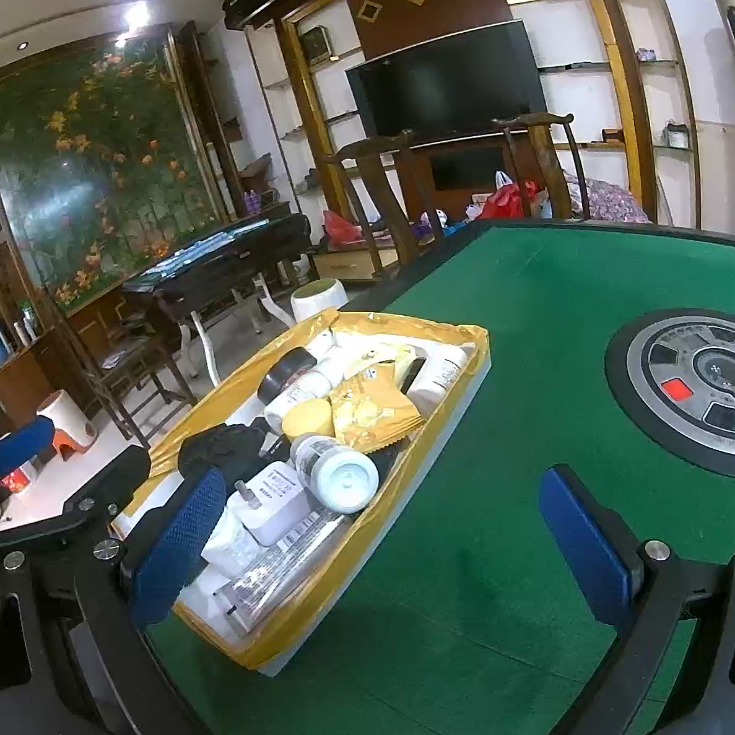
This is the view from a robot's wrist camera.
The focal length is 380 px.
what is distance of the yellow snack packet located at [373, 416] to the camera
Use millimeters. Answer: 240
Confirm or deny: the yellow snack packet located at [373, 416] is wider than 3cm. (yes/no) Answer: Yes
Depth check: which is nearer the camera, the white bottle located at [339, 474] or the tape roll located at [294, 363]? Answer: white bottle
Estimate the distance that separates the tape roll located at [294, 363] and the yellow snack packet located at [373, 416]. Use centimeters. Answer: 9.3
